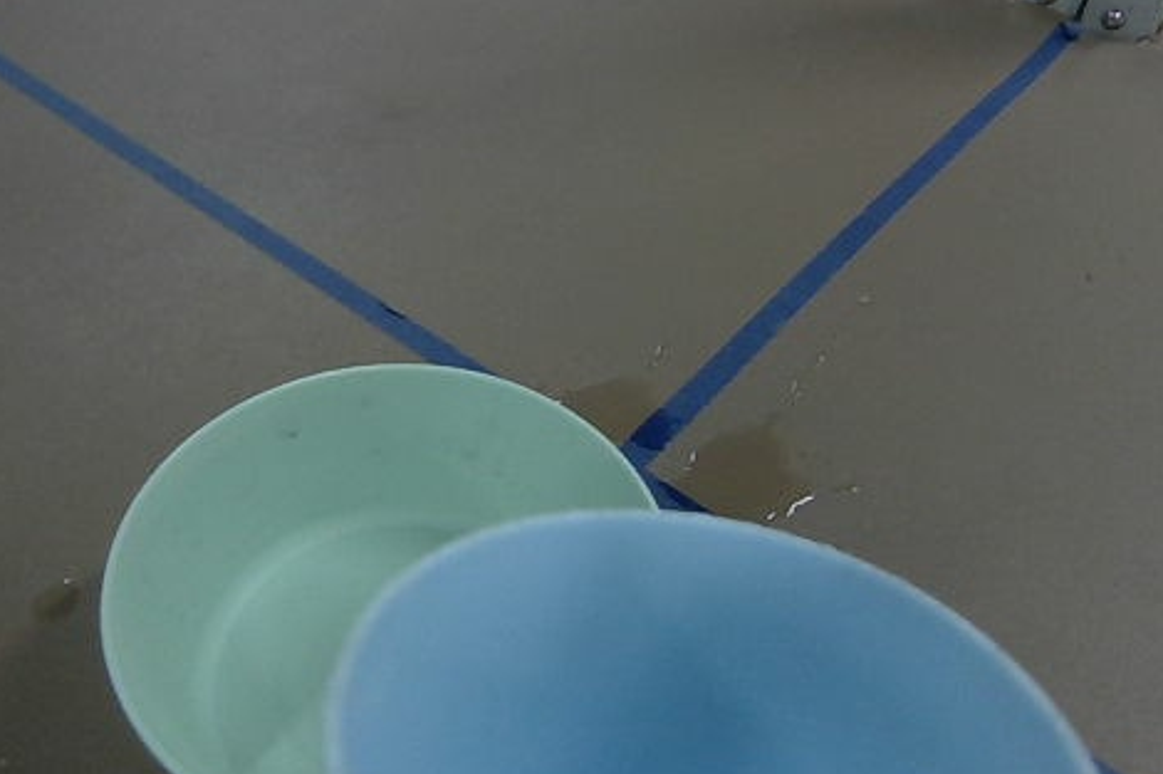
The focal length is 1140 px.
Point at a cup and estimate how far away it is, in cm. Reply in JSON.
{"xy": [669, 715], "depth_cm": 16.0}
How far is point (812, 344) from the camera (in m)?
0.369
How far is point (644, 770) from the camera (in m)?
0.161
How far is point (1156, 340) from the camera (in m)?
0.381
